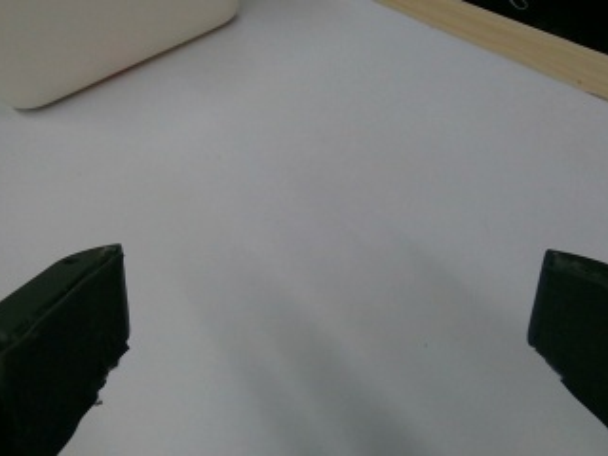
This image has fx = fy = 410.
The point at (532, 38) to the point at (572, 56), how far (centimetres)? 4.1 cm
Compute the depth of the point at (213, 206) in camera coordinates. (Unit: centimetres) 27.3 cm
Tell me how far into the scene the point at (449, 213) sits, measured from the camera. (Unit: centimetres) 25.9 cm
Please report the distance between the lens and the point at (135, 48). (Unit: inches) 14.1 in
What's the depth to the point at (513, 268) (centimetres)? 23.4 cm
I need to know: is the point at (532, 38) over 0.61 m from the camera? No
